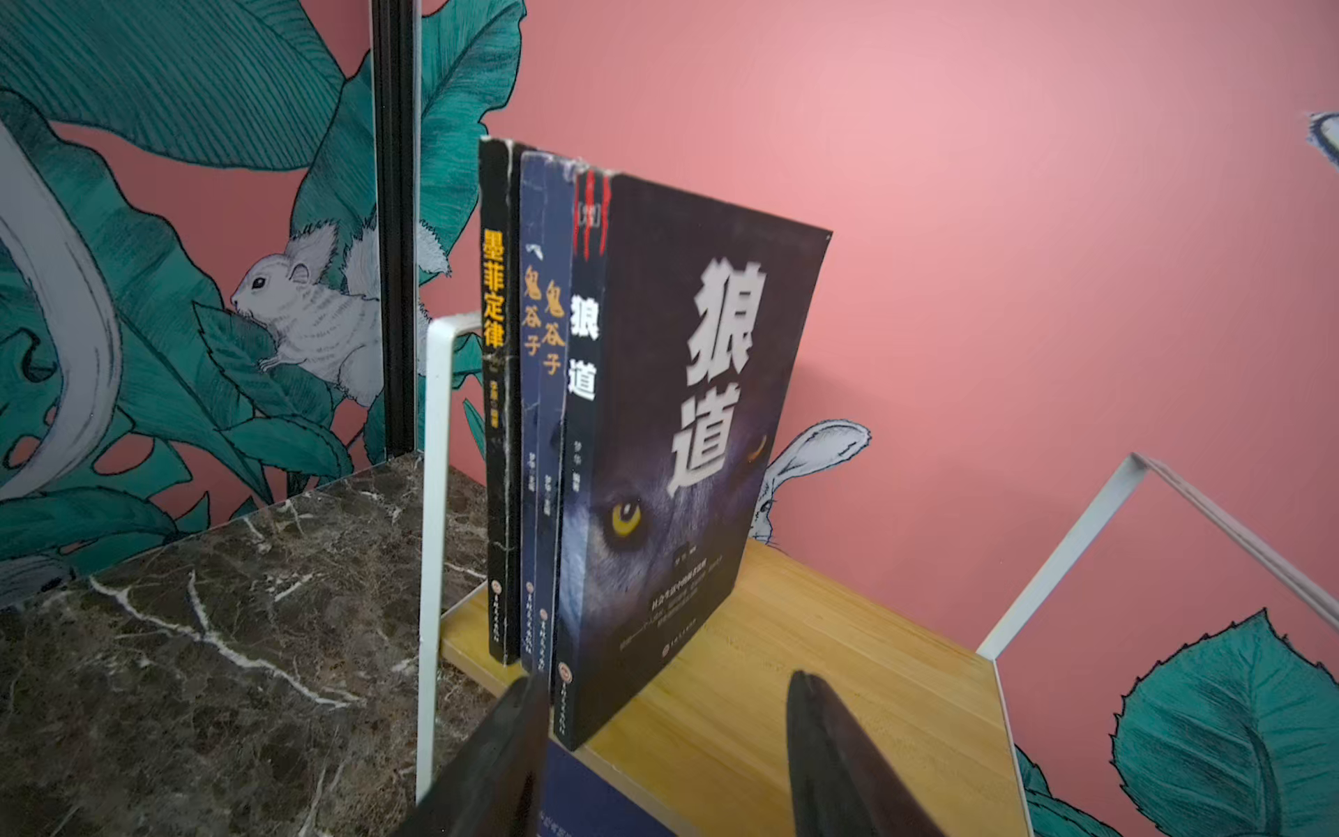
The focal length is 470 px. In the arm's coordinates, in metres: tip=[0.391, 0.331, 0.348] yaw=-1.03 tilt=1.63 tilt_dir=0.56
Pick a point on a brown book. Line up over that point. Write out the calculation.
Brown book: at (493, 364)
Spot straight below the gripper: below the image
Gap right in the image ≈ -0.068 m
Gap up in the image ≈ 0.104 m
Image right, in the arm's axes = (cos(yaw), sin(yaw)) = (cos(-1.03), sin(-1.03)) = (0.515, -0.857)
Image up, in the arm's axes = (-sin(yaw), cos(yaw)) = (0.857, 0.515)
Move = gap right × image right + gap up × image up = -0.068 × (0.515, -0.857) + 0.104 × (0.857, 0.515) = (0.054, 0.112) m
New position = tip + move = (0.391, 0.331) + (0.054, 0.112) = (0.445, 0.443) m
Distance to move = √(0.054² + 0.112²) = 0.124 m
Lined up to begin with (within 0.02 m)? 0.124 ≥ 0.02, so no
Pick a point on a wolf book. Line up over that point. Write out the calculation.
Wolf book: at (695, 434)
Spot straight below the gripper: below the image
Gap right in the image ≈ 0.015 m
Gap up in the image ≈ 0.120 m
Image right, in the arm's axes = (cos(yaw), sin(yaw)) = (cos(-1.03), sin(-1.03)) = (0.515, -0.857)
Image up, in the arm's axes = (-sin(yaw), cos(yaw)) = (0.857, 0.515)
Move = gap right × image right + gap up × image up = 0.015 × (0.515, -0.857) + 0.120 × (0.857, 0.515) = (0.111, 0.049) m
New position = tip + move = (0.391, 0.331) + (0.111, 0.049) = (0.502, 0.380) m
Distance to move = √(0.111² + 0.049²) = 0.121 m
Lined up to begin with (within 0.02 m)? 0.121 ≥ 0.02, so no
